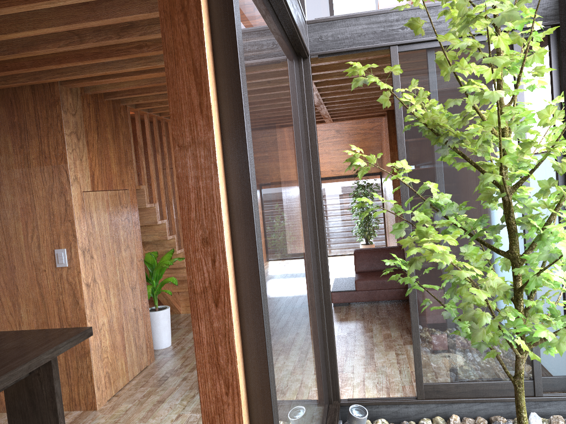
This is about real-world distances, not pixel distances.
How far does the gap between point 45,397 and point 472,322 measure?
8.08 feet

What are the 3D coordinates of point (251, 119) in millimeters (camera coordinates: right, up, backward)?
(-126, 302, -1553)

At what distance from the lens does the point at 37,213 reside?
11.3 ft

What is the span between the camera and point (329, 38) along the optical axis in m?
3.09

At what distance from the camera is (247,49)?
62.3 inches

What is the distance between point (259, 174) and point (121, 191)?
281cm

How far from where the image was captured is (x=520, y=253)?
3.04 m

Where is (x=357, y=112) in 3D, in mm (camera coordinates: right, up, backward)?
(831, 1279, -6142)

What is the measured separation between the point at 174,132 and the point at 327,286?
2.25m

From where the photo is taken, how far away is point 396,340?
14.4ft

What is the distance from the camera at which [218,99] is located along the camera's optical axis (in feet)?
3.76

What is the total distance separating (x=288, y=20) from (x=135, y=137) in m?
4.41

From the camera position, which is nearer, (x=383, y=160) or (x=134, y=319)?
(x=134, y=319)

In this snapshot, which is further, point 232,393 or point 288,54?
point 288,54

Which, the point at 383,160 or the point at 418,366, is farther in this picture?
the point at 383,160

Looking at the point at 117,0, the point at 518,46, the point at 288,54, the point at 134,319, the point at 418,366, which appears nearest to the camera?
the point at 117,0

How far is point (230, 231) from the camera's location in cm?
117

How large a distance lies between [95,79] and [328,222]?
6.65m

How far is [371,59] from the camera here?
3.62m

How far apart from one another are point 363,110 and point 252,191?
520 centimetres

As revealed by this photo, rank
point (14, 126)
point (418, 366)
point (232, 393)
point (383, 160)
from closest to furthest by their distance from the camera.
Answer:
1. point (232, 393)
2. point (418, 366)
3. point (14, 126)
4. point (383, 160)

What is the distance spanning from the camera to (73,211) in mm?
3398

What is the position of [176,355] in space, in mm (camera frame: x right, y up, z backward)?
(-1058, -1300, -4532)
